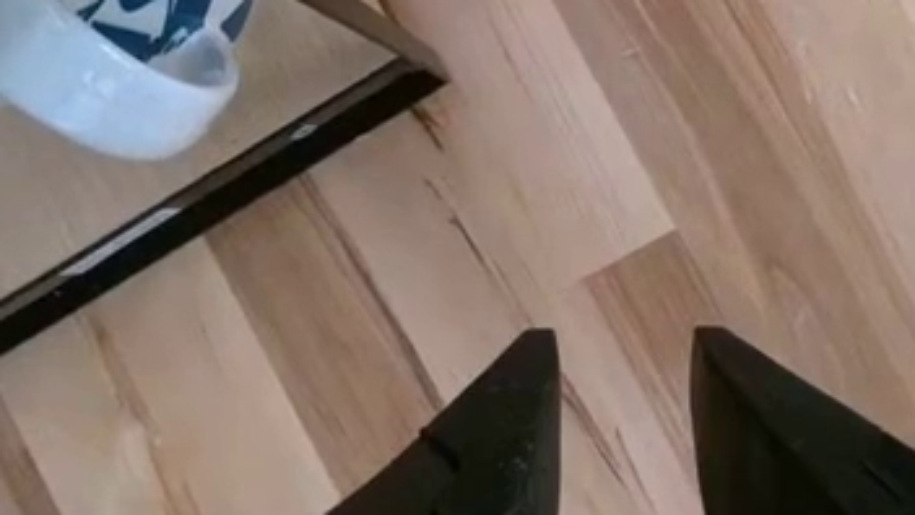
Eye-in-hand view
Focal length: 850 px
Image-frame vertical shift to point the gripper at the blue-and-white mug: up
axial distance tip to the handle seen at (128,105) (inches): 1.3
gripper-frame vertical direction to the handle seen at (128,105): up
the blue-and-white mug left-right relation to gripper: left
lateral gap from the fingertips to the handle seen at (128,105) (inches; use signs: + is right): -3.0
